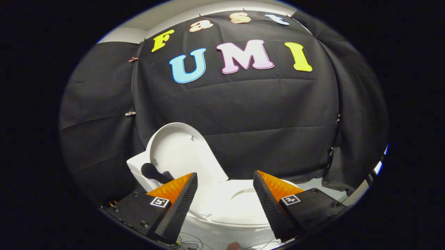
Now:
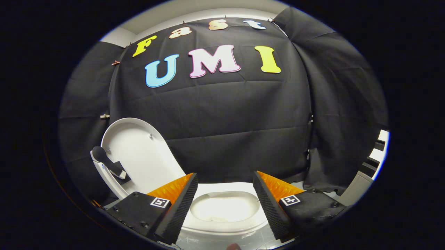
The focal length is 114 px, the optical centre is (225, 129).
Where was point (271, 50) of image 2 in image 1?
[300, 47]
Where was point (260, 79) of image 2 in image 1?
[293, 77]
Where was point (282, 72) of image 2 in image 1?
[313, 70]
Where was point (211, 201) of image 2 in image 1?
[245, 196]
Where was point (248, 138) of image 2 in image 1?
[281, 135]
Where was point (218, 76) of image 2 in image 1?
[252, 73]
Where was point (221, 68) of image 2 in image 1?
[254, 65]
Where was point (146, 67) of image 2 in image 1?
[170, 62]
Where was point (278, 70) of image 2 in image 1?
[310, 68]
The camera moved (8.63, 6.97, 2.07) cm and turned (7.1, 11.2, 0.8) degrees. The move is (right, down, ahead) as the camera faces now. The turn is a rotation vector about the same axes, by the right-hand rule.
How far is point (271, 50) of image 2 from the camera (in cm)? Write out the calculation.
Match in image 1: (300, 47)
Lens distortion: too large to triangulate
Depth: about 65.3 cm
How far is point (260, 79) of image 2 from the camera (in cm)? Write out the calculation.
Match in image 1: (293, 77)
Lens distortion: too large to triangulate
Depth: about 70.2 cm
